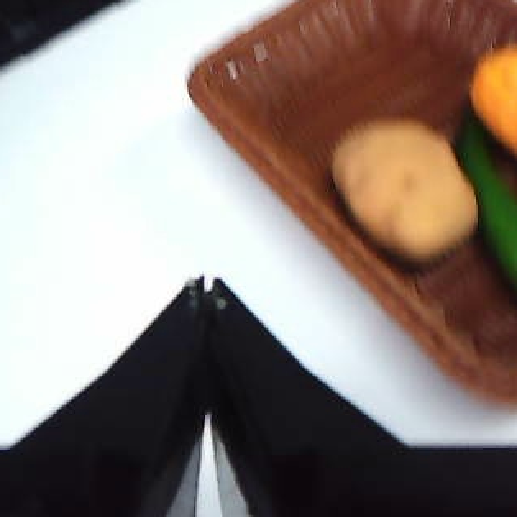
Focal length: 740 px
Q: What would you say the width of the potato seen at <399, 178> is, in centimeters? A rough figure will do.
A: 6
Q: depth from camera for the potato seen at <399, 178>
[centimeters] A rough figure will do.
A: 39
